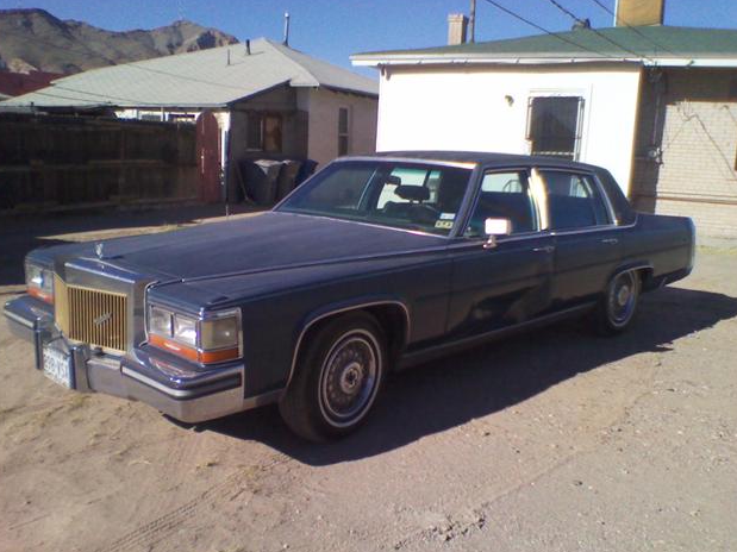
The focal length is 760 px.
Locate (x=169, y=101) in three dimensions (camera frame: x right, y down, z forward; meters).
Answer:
(-4.86, -4.26, 18.48)

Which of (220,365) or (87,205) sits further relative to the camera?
(87,205)

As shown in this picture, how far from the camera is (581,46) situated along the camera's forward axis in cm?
1287

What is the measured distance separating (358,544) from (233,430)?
139 cm

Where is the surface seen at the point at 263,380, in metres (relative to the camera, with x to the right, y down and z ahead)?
(-0.51, 0.51, 3.68)

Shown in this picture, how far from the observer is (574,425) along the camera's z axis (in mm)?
4598

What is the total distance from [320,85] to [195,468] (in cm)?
1633

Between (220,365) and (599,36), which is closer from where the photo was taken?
(220,365)

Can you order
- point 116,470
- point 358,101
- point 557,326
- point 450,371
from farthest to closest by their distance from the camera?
point 358,101 > point 557,326 > point 450,371 > point 116,470

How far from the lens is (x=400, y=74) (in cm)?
1390

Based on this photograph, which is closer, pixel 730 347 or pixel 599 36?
pixel 730 347

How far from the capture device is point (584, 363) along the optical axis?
5.82 m

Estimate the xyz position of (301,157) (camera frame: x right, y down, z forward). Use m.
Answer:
(-1.77, -3.15, 20.14)

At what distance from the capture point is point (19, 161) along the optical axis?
1287cm

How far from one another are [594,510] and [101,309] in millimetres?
2665

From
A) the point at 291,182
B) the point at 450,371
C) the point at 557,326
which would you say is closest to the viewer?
the point at 450,371

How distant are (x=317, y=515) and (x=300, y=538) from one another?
0.60 ft

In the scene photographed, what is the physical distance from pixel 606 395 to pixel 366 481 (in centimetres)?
206

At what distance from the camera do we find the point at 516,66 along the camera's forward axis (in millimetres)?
12959

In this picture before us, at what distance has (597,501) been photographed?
3.69 metres

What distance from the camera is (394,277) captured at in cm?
426

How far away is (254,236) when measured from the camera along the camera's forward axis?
4.69 m

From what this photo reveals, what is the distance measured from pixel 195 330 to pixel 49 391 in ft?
9.61
